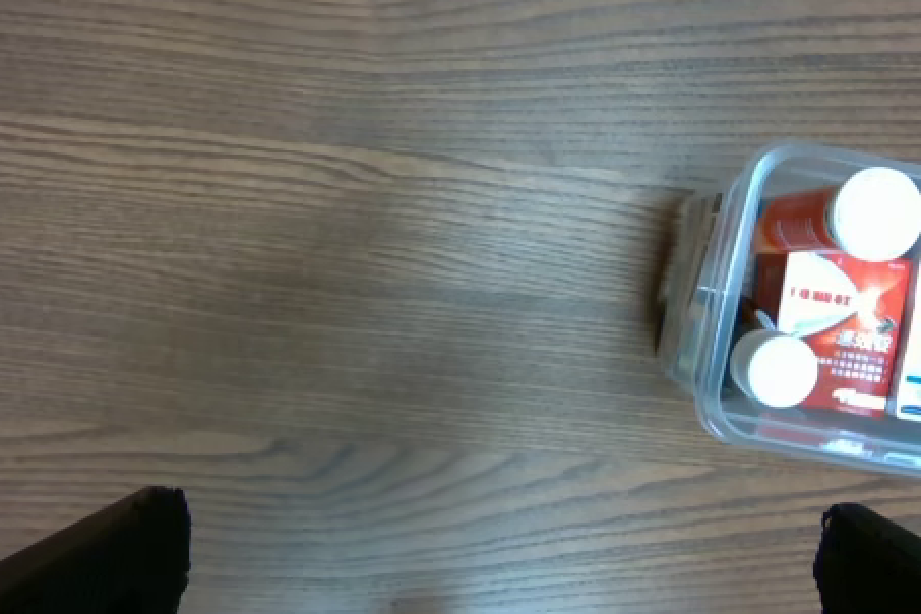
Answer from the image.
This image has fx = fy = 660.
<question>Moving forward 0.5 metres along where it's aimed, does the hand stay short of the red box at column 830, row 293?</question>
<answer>no</answer>
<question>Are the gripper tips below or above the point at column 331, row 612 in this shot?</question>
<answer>above</answer>
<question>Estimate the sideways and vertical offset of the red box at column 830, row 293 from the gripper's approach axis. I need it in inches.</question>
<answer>6.8 right, then 3.2 down</answer>
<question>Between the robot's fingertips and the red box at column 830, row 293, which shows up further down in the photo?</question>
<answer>the robot's fingertips</answer>
